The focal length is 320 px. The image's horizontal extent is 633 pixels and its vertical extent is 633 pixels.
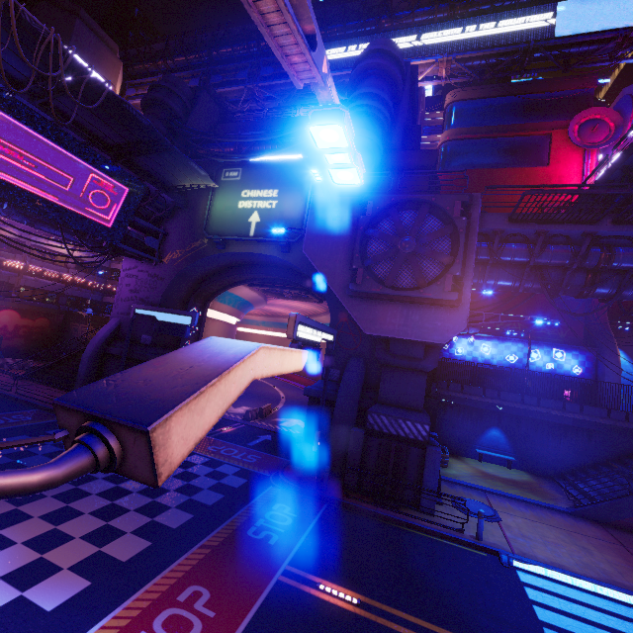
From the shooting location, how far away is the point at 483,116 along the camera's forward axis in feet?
112

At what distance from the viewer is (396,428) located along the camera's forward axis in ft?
49.0

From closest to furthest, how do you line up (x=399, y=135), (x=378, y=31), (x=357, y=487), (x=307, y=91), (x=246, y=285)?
1. (x=357, y=487)
2. (x=399, y=135)
3. (x=246, y=285)
4. (x=378, y=31)
5. (x=307, y=91)

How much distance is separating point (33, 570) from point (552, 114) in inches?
1865

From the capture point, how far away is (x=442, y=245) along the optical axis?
40.7 feet

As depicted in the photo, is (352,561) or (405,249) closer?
(352,561)

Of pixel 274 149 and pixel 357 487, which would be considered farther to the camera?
pixel 274 149

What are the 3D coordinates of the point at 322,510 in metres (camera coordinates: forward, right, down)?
(12.79, 0.26, 7.85)

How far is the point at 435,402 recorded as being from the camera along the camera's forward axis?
18.8 meters

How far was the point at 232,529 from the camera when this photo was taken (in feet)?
34.8

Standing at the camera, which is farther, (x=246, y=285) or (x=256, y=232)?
(x=246, y=285)

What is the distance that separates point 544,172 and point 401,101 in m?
20.5

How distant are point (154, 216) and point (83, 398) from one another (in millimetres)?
26313

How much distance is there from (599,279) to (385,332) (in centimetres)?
927

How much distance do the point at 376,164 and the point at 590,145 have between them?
83.6ft

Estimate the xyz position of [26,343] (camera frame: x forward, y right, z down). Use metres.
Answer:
(35.47, -32.53, 3.05)

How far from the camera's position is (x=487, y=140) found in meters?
33.5

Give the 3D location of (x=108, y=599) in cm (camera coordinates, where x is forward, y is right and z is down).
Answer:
(722, -475, 647)

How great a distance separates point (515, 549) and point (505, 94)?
134ft

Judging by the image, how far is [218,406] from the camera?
3.99 ft

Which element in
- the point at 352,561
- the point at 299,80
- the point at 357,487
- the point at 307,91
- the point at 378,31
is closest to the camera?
the point at 299,80

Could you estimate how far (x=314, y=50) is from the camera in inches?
60.6

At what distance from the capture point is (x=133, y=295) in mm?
24406
